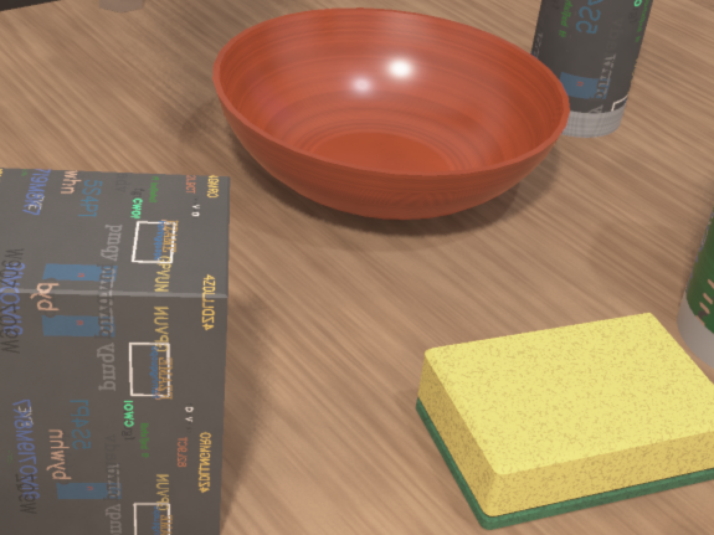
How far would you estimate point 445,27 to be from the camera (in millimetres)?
592

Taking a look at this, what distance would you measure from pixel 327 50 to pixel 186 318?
12.28 inches

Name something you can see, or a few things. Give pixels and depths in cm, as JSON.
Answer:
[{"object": "bowl", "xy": [389, 109], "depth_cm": 59.4}, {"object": "sponge", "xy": [573, 418], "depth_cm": 38.2}]

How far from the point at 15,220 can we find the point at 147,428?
0.237 ft

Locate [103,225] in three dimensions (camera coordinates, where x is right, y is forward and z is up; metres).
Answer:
(-0.074, 0.327, 0.012)

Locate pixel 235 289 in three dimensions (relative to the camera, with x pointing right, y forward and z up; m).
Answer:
(-0.051, 0.471, -0.009)

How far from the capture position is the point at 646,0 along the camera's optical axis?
571 millimetres

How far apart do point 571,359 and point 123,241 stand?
0.174 meters

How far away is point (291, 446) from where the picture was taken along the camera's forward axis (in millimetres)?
401

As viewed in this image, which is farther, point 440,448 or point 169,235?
point 440,448

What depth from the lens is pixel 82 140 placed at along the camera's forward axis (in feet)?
1.825

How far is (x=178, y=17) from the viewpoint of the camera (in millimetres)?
683

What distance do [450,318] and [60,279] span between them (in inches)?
8.07

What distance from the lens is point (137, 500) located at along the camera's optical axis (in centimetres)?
35.1

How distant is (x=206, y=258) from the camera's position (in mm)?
318

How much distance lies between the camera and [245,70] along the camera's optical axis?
555mm

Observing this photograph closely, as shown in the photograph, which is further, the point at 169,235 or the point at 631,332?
the point at 631,332
